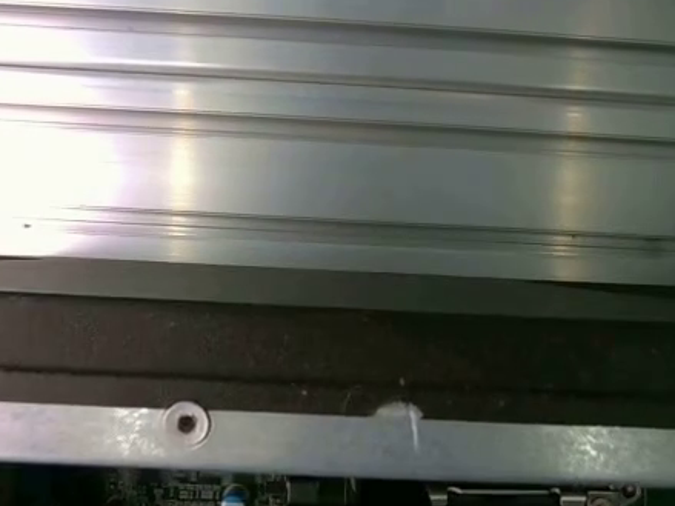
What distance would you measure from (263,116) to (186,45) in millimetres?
42

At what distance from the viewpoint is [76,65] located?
0.797 ft

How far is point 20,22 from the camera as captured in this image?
240 millimetres

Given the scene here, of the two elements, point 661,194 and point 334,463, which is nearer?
point 334,463

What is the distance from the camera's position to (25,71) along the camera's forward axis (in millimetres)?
243

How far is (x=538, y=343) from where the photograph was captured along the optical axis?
0.218 feet

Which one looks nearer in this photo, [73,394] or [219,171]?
[73,394]

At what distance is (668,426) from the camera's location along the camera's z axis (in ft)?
0.224

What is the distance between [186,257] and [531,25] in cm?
17.1

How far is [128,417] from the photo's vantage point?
67mm

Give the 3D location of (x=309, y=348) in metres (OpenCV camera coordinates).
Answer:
(-0.003, 0.010, 0.067)

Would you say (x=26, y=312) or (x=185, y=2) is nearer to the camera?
(x=26, y=312)

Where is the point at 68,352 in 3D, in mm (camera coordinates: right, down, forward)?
(-29, 11, 66)

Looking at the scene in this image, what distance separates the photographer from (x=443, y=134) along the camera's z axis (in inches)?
9.88

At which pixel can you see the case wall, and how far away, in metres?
[346,348], 0.067 metres

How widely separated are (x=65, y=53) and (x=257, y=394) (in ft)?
0.735

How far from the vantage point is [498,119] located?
0.247m

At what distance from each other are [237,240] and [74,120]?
83 millimetres
